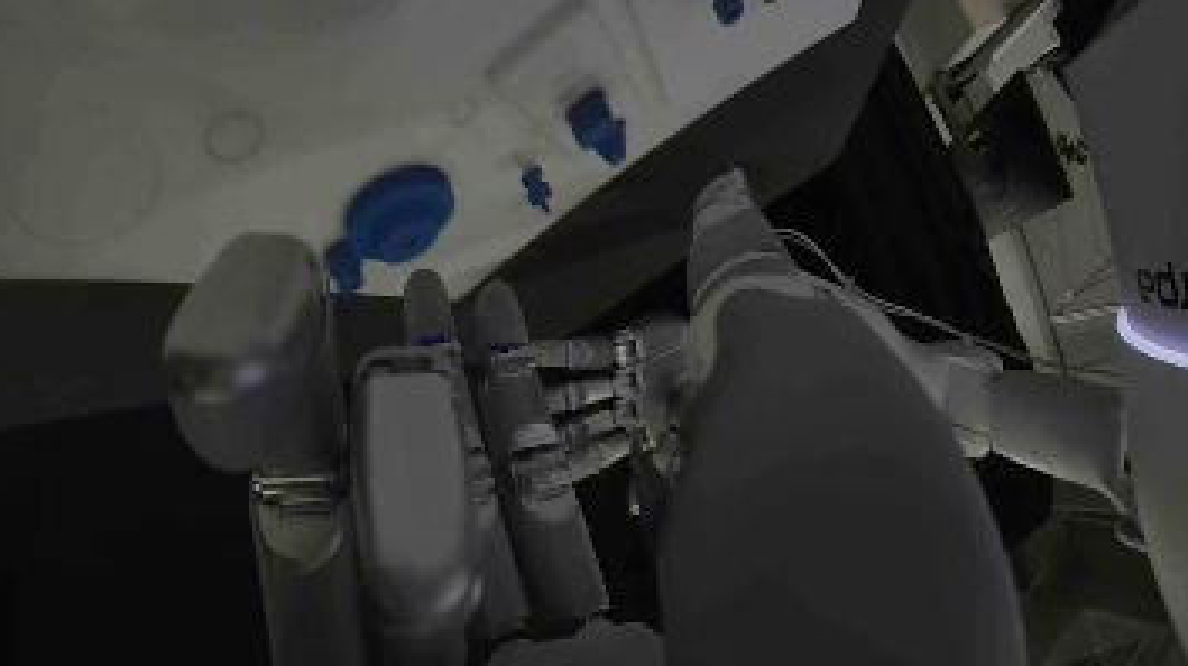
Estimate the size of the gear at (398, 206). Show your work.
True span ≈ 4.3 cm
Endpoints: (398, 169), (398, 264)
Apparent span = 264 - 169 = 95 px
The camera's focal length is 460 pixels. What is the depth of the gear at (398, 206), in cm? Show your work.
Distance = focal length * true span / apparent span = 460 * 4.3 / 95 = 20.8 cm
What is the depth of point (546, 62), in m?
0.188
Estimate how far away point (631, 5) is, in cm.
17.6
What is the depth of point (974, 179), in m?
1.112
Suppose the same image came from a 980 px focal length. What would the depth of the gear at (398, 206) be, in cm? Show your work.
Distance = focal length * true span / apparent span = 980 * 4.3 / 95 = 44.4 cm
